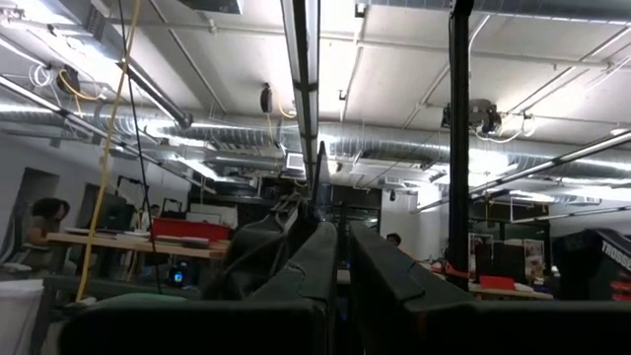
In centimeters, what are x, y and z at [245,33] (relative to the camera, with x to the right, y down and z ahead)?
(-67.4, -137.9, 297.1)

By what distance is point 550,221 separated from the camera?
17.092 feet

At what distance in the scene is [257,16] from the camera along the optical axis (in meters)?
2.782

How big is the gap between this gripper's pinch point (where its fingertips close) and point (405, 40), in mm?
3195

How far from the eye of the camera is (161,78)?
3.915 metres

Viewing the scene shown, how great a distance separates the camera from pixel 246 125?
447.1 centimetres

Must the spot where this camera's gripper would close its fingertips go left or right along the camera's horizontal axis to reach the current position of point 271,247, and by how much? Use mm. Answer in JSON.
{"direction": "left", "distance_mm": 71}

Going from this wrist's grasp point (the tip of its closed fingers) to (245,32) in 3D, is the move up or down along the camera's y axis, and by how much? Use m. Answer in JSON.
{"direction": "up", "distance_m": 1.403}

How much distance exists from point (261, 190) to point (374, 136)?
85.77 inches

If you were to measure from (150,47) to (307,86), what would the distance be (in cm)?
206.5

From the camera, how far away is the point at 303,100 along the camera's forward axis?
2.658m

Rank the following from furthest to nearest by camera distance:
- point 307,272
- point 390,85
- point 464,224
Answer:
point 390,85
point 464,224
point 307,272

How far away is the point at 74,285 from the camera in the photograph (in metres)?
2.246

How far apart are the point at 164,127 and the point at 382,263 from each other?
508.4 centimetres

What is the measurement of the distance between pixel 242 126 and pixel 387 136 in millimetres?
2033

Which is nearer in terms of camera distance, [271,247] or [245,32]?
[271,247]

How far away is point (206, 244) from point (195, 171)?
134.12 inches

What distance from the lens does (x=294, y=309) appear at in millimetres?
34

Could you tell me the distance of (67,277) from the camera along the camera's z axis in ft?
7.406

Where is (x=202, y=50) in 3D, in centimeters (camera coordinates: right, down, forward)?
(-121.5, -136.5, 334.1)

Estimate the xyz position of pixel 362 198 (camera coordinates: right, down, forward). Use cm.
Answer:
(73.6, 30.1, 533.4)

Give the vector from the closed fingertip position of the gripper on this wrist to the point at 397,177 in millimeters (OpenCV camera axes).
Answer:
(1293, -62, 5121)

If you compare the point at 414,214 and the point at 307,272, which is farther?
the point at 414,214

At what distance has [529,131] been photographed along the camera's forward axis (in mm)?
4042

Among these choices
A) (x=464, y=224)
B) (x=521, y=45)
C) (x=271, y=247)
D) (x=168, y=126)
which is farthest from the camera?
(x=168, y=126)

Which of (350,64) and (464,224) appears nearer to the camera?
(464,224)

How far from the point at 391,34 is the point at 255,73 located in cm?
156.0
